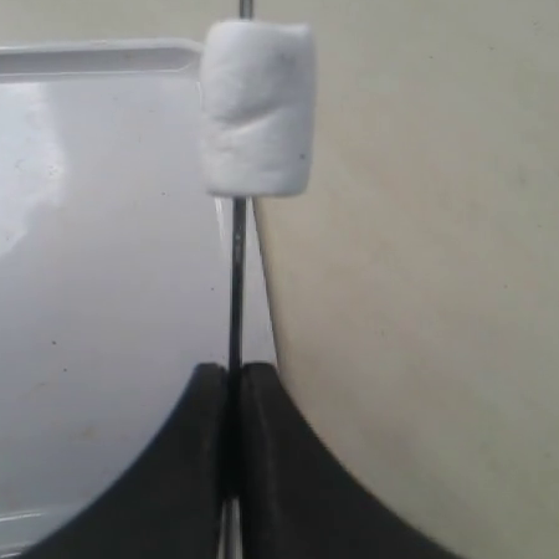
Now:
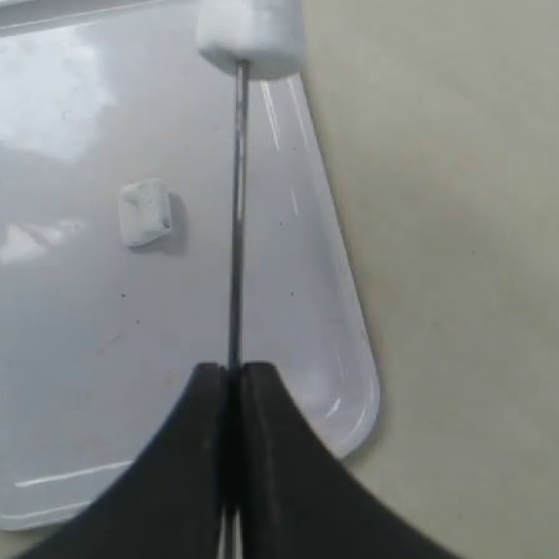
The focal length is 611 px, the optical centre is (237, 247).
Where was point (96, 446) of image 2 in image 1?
[8, 492]
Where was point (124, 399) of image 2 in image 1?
[43, 446]
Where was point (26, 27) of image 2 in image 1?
out of view
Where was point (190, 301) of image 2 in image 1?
[120, 354]
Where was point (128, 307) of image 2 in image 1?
[58, 355]
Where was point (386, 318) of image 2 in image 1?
[302, 387]
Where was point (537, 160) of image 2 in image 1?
[445, 256]
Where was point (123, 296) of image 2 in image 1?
[54, 344]
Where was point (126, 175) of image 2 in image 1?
[72, 228]
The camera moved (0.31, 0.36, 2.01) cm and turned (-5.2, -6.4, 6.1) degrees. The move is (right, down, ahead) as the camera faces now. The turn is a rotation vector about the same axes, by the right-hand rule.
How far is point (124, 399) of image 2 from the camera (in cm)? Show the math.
Match in image 1: (43, 446)
Lens distortion: small
With the camera's turn undone = (43, 446) rotated by (5.2, 6.4, -6.1) degrees = (138, 397)
Disparity in x = 138 - 124 = 14 px
Pixels from centre = 138 - 237 = -99 px
Depth = (focal length · move right - pixels from centre · move ahead) / disparity = (611 · 0.31 - (-99) · 2.01) / 14 = (189.41 - (-198.99)) / 14 = 388.4 / 14 = 27.7 cm
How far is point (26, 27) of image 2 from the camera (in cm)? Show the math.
Match in image 1: out of view, so can't triangulate
Depth ≈ 30.6 cm
